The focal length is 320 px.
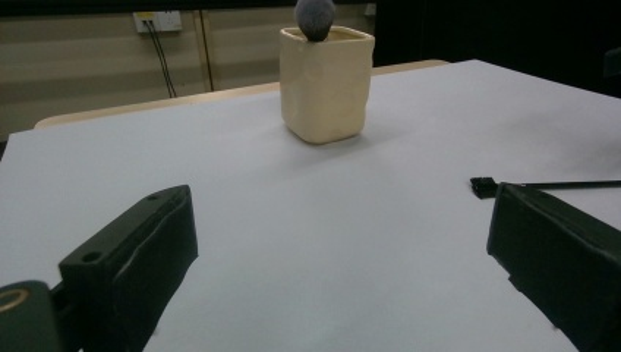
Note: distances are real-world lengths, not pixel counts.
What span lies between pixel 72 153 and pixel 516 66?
1.271m

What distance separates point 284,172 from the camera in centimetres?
30.9

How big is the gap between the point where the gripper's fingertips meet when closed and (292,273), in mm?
114

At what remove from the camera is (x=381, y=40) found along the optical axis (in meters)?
1.451

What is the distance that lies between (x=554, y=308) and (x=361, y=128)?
1.001 feet

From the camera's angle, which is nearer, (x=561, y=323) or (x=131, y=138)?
(x=561, y=323)

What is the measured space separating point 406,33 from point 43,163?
4.910ft

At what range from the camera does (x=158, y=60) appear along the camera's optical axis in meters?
1.327

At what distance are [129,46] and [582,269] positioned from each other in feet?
4.946

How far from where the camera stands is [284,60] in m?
0.333

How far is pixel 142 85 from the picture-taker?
1340mm

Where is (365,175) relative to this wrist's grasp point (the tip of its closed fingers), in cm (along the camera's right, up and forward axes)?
(4.3, 0.8, 19.4)

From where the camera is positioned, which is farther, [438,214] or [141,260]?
[438,214]

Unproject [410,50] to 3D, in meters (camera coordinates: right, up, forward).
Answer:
(0.478, 0.600, 1.518)

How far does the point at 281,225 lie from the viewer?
0.247 m

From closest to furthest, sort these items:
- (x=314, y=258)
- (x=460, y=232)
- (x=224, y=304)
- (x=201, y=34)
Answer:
1. (x=224, y=304)
2. (x=314, y=258)
3. (x=460, y=232)
4. (x=201, y=34)

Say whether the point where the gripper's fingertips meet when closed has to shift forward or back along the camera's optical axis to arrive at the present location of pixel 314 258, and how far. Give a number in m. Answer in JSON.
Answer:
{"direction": "forward", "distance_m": 0.106}

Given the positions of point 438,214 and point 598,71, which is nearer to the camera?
point 438,214

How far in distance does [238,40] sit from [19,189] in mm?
1367

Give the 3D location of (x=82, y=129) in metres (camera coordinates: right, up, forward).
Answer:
(-0.271, 0.055, 0.374)

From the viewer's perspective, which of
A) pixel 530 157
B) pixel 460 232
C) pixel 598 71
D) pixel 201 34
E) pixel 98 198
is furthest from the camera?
pixel 201 34

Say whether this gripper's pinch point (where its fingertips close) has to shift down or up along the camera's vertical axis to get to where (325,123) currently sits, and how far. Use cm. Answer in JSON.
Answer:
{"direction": "up", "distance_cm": 6.2}

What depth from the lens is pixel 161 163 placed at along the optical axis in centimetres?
31.7

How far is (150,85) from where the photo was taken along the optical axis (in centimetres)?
135.4

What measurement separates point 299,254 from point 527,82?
0.566 m

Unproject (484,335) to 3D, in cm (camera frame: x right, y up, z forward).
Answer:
(9.7, -8.9, 17.6)

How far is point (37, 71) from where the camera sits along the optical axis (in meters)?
1.135
